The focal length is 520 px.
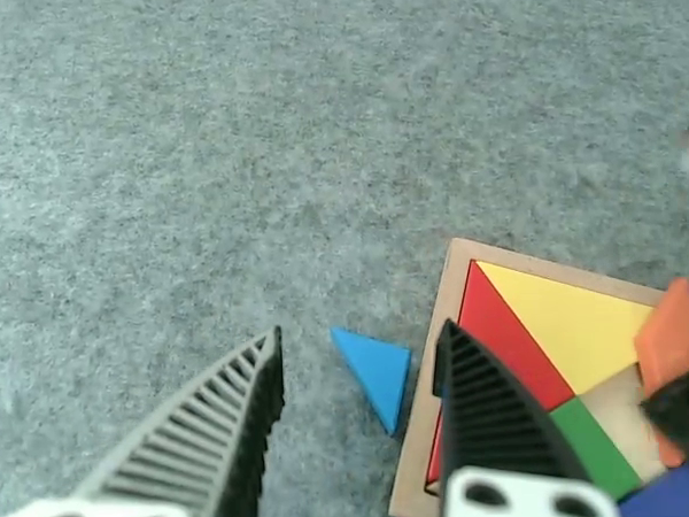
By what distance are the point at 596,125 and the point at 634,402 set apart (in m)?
0.155

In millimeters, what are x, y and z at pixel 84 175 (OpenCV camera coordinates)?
(-130, -42, 258)

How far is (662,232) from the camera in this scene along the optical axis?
0.255 metres

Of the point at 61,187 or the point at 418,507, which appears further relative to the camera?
the point at 61,187

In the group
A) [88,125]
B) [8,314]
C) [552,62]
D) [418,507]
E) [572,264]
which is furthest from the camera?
[552,62]

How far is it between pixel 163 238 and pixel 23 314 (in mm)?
66

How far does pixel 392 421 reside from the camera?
19.7 centimetres

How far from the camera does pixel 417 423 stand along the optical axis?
0.196m

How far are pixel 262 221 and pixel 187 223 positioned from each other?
3.5 centimetres

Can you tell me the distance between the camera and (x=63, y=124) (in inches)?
10.80

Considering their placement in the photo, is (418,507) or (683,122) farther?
(683,122)

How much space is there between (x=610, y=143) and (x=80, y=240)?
10.80 inches

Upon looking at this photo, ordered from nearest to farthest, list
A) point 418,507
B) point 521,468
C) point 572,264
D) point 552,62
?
point 521,468
point 418,507
point 572,264
point 552,62

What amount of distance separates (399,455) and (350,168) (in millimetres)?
141

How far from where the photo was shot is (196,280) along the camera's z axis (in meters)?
0.231

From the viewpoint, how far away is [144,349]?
0.707 feet

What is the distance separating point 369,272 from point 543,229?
0.293 ft

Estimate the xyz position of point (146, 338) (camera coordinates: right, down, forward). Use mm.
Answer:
(-84, 34, 218)

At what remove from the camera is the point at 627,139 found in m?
0.285

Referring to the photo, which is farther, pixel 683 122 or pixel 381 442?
pixel 683 122

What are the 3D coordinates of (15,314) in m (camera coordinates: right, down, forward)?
(-0.141, 0.024, 0.220)

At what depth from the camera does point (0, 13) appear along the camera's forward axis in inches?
12.51

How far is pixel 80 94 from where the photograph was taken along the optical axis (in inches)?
11.25
